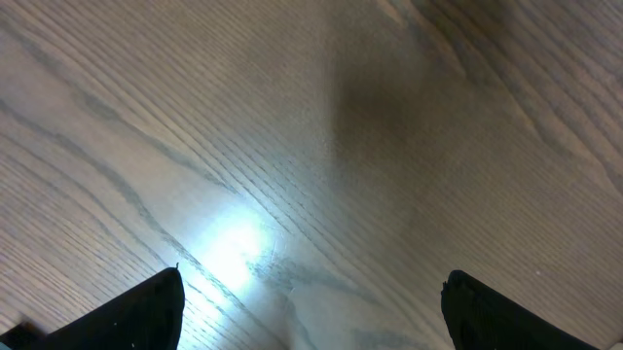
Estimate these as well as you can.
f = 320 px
pixel (273, 283) observed depth - 25.9 centimetres
point-to-point distance pixel (273, 283)–pixel (361, 73) - 18.2 centimetres
distance between pixel (102, 64) and pixel (477, 27) - 29.3 centimetres
measured depth of pixel (522, 185) - 24.7 centimetres
